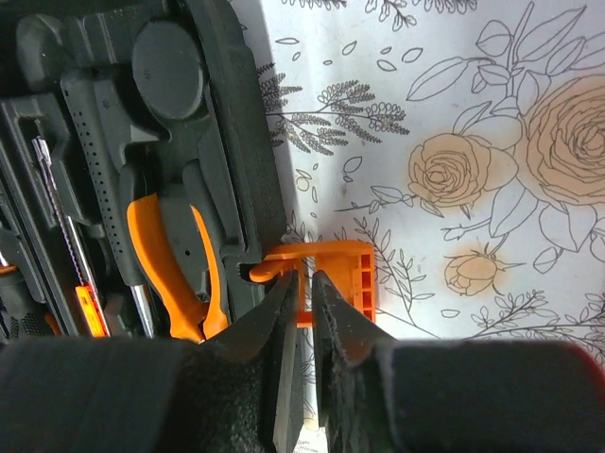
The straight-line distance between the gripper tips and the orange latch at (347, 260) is 1.9 centimeters.
